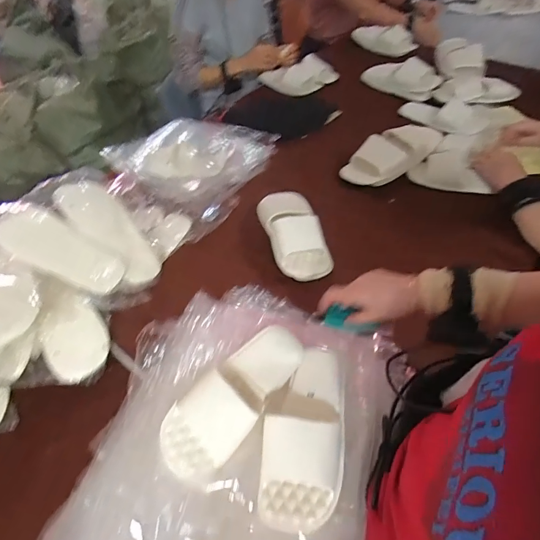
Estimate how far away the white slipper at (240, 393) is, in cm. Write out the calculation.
Edge pixels: (167, 467), (296, 338)
Real size parallel to the image plane ~ 26.9 cm
Apparent size = sqrt((296 - 167)**2 + (467 - 338)**2) = 182 px
Focal length ~ 380 px
Distance = focal length * real size / apparent size = 380 * 26.9 / 182 = 56.2 cm
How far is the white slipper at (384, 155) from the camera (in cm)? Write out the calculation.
Edge pixels: (350, 183), (427, 127)
Real size parallel to the image plane ~ 24.4 cm
Apparent size = sqrt((427 - 350)**2 + (183 - 127)**2) = 95 px
Distance = focal length * real size / apparent size = 380 * 24.4 / 95 = 97.6 cm
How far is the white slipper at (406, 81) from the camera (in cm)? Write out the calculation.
Edge pixels: (362, 73), (431, 95)
Real size parallel to the image plane ~ 23.8 cm
Apparent size = sqrt((431 - 362)**2 + (95 - 73)**2) = 72 px
Distance = focal length * real size / apparent size = 380 * 23.8 / 72 = 125.6 cm
